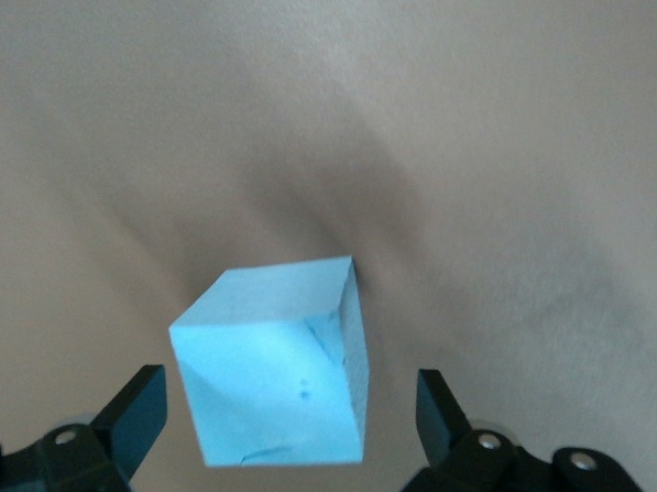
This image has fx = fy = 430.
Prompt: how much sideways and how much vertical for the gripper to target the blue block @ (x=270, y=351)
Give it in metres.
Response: 0.006 m left, then 0.024 m up

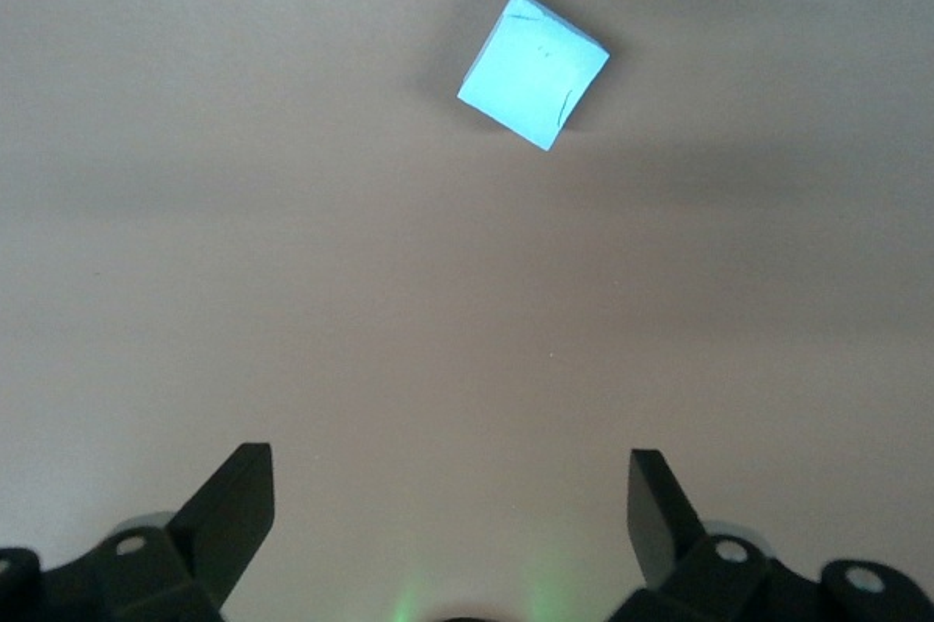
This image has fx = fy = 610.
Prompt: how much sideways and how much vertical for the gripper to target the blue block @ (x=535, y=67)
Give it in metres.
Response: 0.035 m right, then 0.149 m up

